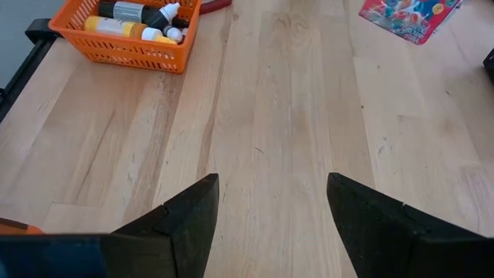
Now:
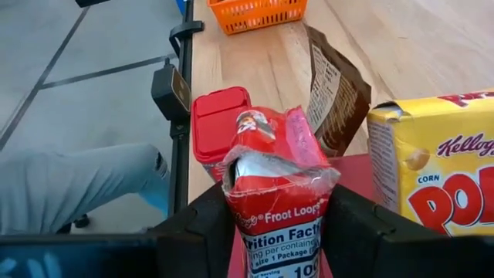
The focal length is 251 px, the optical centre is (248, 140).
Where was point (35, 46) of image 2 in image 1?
out of view
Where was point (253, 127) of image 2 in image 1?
moved
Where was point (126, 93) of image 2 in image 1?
hidden
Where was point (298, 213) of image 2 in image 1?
moved
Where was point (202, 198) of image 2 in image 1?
on the gripper
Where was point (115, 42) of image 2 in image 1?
out of view
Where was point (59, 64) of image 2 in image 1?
out of view
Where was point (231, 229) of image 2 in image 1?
on the gripper
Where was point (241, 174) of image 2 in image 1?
moved
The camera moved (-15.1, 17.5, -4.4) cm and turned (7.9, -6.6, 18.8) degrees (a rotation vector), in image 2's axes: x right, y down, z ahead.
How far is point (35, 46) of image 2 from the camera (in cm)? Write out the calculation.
In image 1: out of view, so can't triangulate
Estimated depth ≈ 236.5 cm
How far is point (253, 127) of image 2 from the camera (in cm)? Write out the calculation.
In image 1: it moved, so can't triangulate
Estimated depth ≈ 8.9 cm
